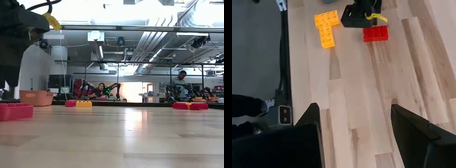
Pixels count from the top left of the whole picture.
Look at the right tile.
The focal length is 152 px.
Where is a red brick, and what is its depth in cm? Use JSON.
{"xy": [376, 33], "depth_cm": 38.0}
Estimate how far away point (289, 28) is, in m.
0.44
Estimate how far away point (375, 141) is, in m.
0.34
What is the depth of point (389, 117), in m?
0.35
